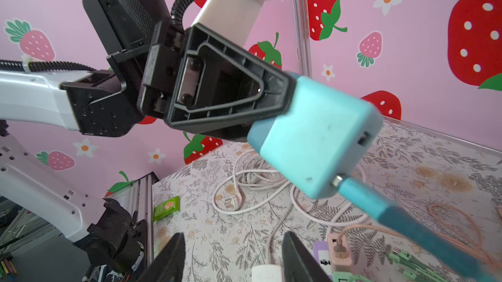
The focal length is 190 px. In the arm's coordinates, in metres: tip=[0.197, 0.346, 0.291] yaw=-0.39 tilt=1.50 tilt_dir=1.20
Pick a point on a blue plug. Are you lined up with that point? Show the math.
Blue plug: pixel (316, 145)
Going straight down, the gripper lands: below the picture
Error right in the picture ≈ 0.047 m
Error up in the picture ≈ 0.007 m
Picture right, in the arm's axes = (cos(yaw), sin(yaw)) = (cos(-0.39), sin(-0.39)) = (0.925, -0.380)
Picture up, in the arm's axes = (-sin(yaw), cos(yaw)) = (0.380, 0.925)
Move = error right * picture right + error up * picture up = 0.047 * (0.925, -0.380) + 0.007 * (0.380, 0.925) = (0.046, -0.011) m
Goal = tip + move = (0.197, 0.346) + (0.046, -0.011) = (0.243, 0.335) m
Distance to move = sqrt(0.046^2 + (-0.011)^2) = 0.047 m
Lined up (within 0.02 m)? 0.047 >= 0.02, so no
